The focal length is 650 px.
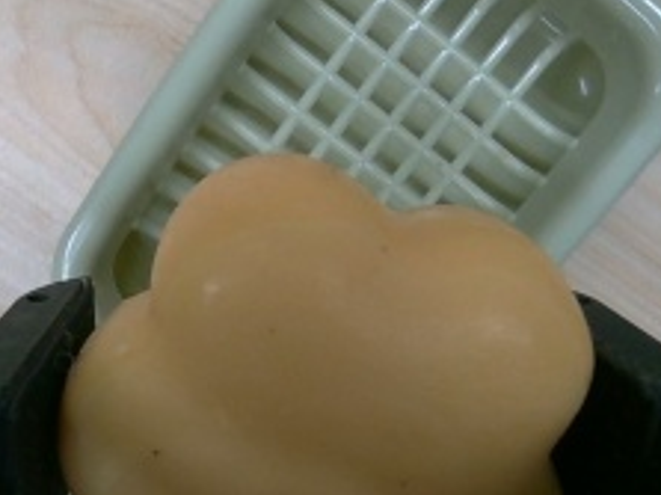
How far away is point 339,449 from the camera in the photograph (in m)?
0.07

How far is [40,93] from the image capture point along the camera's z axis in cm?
15.0

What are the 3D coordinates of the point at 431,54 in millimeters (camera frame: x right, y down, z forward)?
(22, -44, 153)

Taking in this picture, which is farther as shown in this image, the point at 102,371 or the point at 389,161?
the point at 389,161

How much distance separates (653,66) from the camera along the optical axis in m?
0.15

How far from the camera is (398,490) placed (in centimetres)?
7.3

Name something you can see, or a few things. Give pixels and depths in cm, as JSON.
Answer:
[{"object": "pale green slatted dish", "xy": [620, 28], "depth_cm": 15.2}, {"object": "pale orange lobed block", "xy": [327, 416], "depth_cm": 7.1}]

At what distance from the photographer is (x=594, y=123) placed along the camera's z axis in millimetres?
156

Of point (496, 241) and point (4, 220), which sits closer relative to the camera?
point (496, 241)

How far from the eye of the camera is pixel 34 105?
150 mm

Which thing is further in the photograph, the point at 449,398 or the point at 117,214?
the point at 117,214

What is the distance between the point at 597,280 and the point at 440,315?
0.12m

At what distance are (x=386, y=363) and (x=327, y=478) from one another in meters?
0.02

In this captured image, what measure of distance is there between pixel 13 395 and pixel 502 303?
54mm

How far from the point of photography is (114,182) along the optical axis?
0.475 ft

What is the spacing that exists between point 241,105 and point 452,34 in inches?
1.98

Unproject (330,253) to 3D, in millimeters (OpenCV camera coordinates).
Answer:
(0, 1, 69)

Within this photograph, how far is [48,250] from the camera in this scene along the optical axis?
0.519 feet
